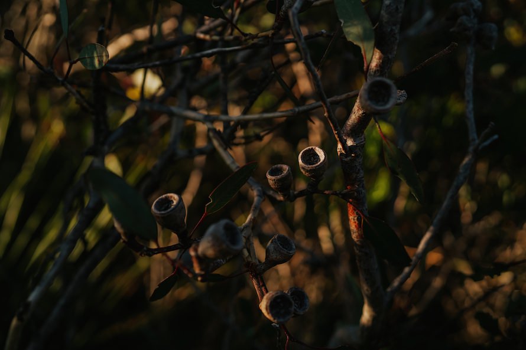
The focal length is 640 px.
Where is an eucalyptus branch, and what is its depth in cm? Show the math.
Position in the image: (242, 117)
Endpoints: (146, 110), (357, 94)
Apparent size = sqrt((357 - 146)^2 + (110 - 94)^2) = 212 px
Actual size ≈ 12.5 cm
Distance from the camera = focal length * actual size / apparent size = 640 * 12.5 / 212 = 37.7 cm
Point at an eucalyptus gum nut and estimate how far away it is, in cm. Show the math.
Position in the image: (220, 241)
Endpoints: (197, 254), (239, 230)
Apparent size = sqrt((239 - 197)^2 + (254 - 230)^2) = 48 px
Actual size ≈ 1.9 cm
Distance from the camera = focal length * actual size / apparent size = 640 * 1.9 / 48 = 25.3 cm
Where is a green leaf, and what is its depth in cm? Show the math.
Position in the image: (124, 203)
Endpoints: (93, 167), (155, 238)
Apparent size = sqrt((155 - 93)^2 + (238 - 167)^2) = 94 px
Actual size ≈ 3.8 cm
Distance from the camera = focal length * actual size / apparent size = 640 * 3.8 / 94 = 25.9 cm
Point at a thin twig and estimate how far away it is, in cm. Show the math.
Position in the image: (204, 53)
Endpoints: (103, 69), (327, 33)
Apparent size = sqrt((327 - 103)^2 + (69 - 33)^2) = 227 px
Actual size ≈ 12.8 cm
Distance from the camera = focal length * actual size / apparent size = 640 * 12.8 / 227 = 36.1 cm
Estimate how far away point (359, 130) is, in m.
0.298
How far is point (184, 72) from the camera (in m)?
0.500
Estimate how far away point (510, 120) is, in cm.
49.4
